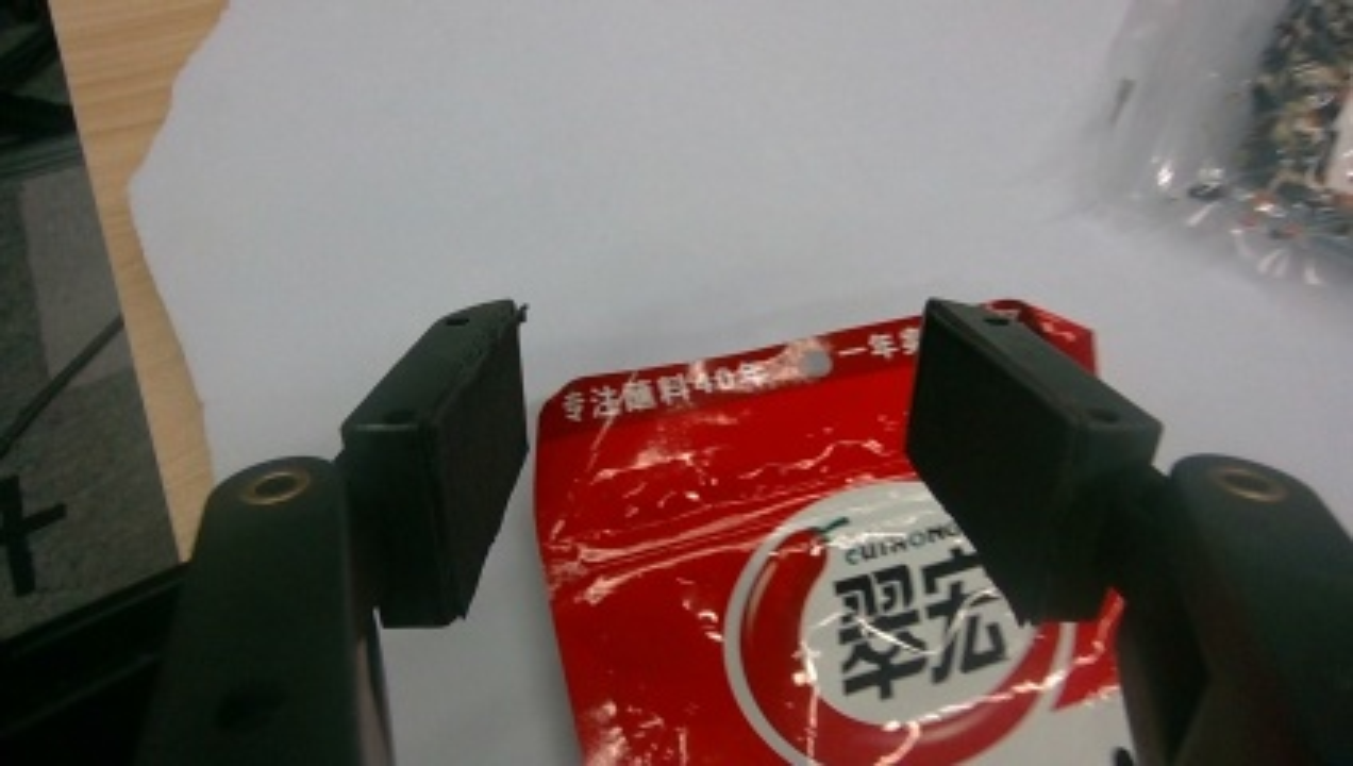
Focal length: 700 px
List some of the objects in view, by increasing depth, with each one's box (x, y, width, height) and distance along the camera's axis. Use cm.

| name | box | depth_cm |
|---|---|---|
| red seasoning packet | [536, 316, 594, 450] | 15.9 |
| white paper sheet | [131, 0, 1222, 763] | 20.6 |
| clear plastic bag | [1095, 0, 258, 274] | 23.6 |

